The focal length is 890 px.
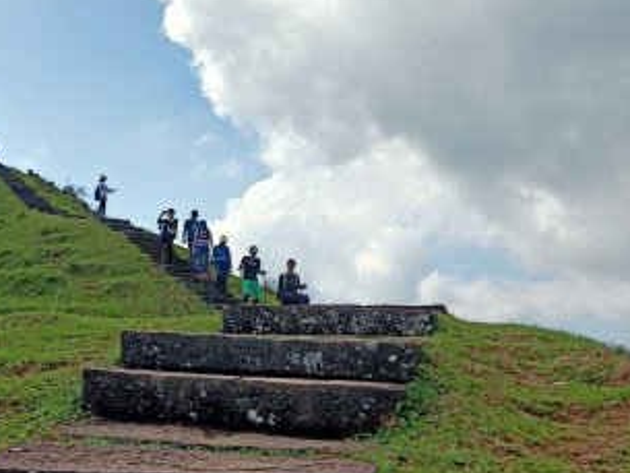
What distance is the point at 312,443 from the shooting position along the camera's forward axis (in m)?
5.56

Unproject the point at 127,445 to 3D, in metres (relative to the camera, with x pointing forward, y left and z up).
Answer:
(5.32, 1.15, -1.28)

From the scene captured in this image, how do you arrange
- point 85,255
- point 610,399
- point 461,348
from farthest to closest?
point 85,255 > point 461,348 > point 610,399

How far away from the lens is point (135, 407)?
6153 millimetres

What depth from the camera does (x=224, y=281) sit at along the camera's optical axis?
67.4 feet

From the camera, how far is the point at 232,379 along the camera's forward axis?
6.11 meters

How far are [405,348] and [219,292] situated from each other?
46.2 ft

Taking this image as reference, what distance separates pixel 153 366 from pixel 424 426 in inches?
93.6

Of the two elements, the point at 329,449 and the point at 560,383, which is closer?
the point at 329,449

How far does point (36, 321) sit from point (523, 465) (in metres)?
6.67

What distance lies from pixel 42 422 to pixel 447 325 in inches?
192

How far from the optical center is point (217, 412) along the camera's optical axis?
19.8 feet

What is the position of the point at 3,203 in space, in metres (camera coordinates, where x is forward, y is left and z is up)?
(32.05, 11.55, 1.23)

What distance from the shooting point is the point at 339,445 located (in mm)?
5499

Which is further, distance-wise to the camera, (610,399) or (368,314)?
(368,314)

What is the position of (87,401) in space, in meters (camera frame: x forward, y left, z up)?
(6.24, 1.64, -1.19)

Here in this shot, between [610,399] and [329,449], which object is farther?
[610,399]

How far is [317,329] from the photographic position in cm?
898

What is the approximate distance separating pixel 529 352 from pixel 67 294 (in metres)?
13.2

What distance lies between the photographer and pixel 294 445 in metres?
5.47

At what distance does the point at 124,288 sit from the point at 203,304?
7.40 feet

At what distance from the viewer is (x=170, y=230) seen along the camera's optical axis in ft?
73.4

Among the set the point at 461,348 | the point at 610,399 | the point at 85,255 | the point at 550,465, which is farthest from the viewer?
the point at 85,255
